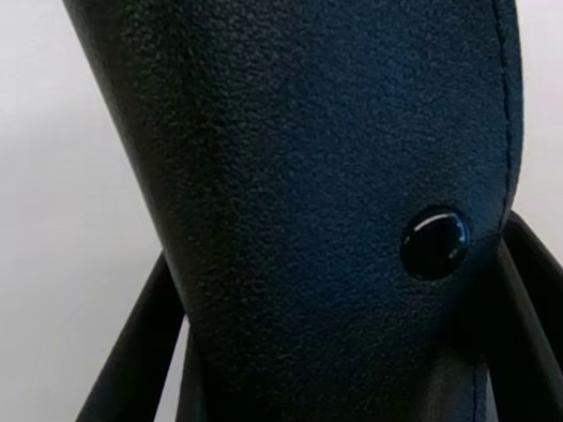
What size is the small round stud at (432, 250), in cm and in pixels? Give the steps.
Actual size ≈ 1.2 cm
Edge pixels: (419, 280), (451, 209)
Apparent size = √((451 − 419)² + (280 − 209)²) = 78 px
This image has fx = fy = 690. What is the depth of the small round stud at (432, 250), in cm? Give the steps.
Depth = focal length × actual size / apparent size = 690 × 1.2 / 78 = 10.6 cm
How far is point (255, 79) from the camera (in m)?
0.084
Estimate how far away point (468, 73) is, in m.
0.094
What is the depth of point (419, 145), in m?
0.095
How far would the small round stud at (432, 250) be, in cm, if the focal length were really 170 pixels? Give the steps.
Depth = focal length × actual size / apparent size = 170 × 1.2 / 78 = 2.6 cm
